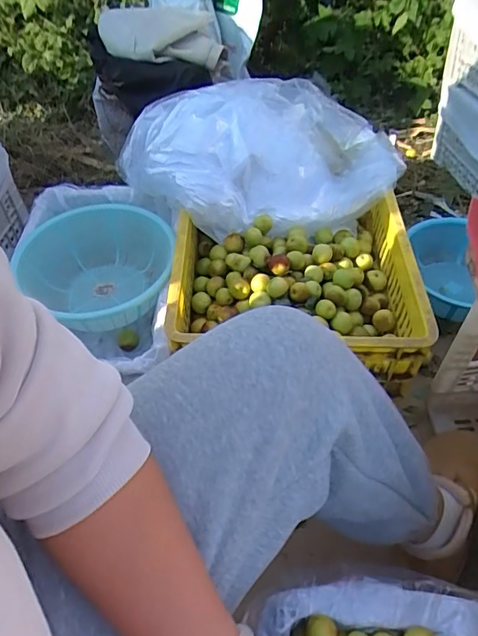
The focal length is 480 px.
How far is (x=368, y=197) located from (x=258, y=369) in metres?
0.555

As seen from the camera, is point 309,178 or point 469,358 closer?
point 469,358

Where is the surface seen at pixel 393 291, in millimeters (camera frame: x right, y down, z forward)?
(256, -43, 792)

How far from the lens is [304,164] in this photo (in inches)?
35.05

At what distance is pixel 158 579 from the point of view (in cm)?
29.9

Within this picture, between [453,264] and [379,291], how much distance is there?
1.343 feet

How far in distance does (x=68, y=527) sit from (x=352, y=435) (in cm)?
24.4

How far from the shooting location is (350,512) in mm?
498

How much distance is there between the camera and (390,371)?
2.297 ft

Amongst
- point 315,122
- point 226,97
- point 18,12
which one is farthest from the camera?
point 18,12

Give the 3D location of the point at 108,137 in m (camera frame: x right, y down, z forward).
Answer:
(-0.363, -0.502, 1.335)

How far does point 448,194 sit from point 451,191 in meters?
0.023

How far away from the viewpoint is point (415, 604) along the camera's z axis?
0.469 m

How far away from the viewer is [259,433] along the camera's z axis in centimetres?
38.6

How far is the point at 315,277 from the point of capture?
0.800 meters

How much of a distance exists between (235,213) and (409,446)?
19.29 inches

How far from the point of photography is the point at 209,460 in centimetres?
38.1

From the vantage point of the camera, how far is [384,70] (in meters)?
1.900

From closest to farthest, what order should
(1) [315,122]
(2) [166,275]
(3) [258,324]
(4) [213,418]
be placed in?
(4) [213,418], (3) [258,324], (2) [166,275], (1) [315,122]

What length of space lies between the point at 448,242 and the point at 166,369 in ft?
3.139

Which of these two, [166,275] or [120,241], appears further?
[120,241]

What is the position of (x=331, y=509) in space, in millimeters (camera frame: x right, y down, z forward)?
(95, 198, 496)
